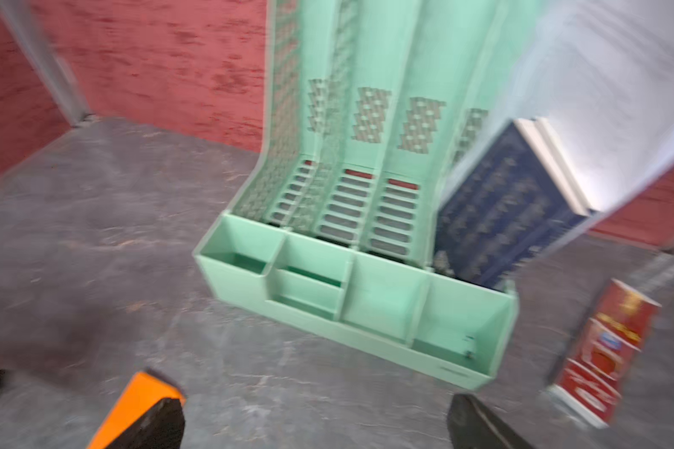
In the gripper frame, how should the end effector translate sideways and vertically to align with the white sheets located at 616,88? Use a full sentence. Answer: The alignment correction needed for the white sheets located at 616,88 in the gripper frame is 23.1 centimetres to the right and 9.4 centimetres up.
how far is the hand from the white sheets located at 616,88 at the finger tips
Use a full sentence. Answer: Distance from the claw tips to the white sheets located at 616,88 is estimated at 31.1 centimetres.
